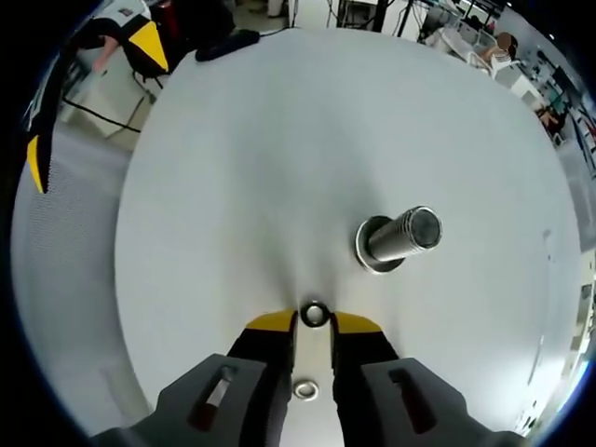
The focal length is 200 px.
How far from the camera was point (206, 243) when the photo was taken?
0.446 feet

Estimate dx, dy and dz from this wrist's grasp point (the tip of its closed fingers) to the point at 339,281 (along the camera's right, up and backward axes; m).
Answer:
(0.019, 0.025, -0.004)

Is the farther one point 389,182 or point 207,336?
point 389,182

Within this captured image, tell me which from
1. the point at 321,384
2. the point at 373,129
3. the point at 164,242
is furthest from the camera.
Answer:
the point at 373,129

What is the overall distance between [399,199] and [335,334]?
0.111 meters

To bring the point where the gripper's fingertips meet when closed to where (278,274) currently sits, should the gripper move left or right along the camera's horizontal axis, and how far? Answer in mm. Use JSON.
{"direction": "left", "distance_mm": 22}

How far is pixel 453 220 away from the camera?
5.44 inches

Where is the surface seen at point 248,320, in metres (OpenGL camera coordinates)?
(-0.040, -0.065, -0.123)

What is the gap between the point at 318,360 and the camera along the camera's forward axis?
11.6cm

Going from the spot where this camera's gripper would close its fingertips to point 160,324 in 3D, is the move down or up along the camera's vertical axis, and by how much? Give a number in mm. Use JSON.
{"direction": "down", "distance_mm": 21}

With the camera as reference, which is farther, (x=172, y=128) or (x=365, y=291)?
(x=172, y=128)

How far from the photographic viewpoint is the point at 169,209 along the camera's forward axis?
14.3 centimetres

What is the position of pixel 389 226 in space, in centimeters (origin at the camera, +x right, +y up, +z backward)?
(4.1, 0.0, -9.0)

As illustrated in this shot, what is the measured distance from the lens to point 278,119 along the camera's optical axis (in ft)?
0.528

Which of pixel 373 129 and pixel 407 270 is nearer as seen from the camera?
pixel 407 270

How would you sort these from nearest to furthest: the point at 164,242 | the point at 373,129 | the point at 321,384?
the point at 321,384
the point at 164,242
the point at 373,129

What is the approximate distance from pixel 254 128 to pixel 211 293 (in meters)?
0.144

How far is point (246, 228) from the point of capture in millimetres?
138

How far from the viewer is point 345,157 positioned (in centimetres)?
15.0

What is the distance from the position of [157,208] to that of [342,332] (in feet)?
0.580

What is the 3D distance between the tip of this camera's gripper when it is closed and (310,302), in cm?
1.2

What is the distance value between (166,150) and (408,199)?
0.774 ft

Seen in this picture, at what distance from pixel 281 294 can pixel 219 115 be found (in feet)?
0.586

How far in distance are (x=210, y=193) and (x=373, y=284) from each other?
142 mm

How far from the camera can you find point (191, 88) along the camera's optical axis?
0.181 metres

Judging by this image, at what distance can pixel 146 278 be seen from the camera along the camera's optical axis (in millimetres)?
129

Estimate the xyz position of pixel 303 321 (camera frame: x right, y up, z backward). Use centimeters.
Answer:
(-0.1, -6.2, -12.1)
